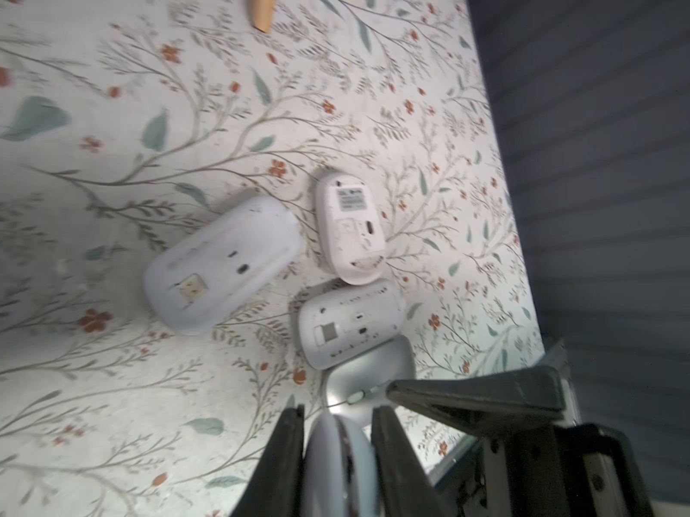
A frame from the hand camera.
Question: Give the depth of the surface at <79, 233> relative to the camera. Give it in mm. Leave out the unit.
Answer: 166

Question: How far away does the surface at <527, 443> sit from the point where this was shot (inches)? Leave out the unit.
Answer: 6.5

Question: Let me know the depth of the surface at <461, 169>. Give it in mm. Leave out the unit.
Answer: 420

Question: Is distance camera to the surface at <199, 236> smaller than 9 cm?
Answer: no

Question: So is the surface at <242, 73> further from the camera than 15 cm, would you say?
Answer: yes

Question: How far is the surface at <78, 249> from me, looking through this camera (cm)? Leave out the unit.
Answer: 16.4

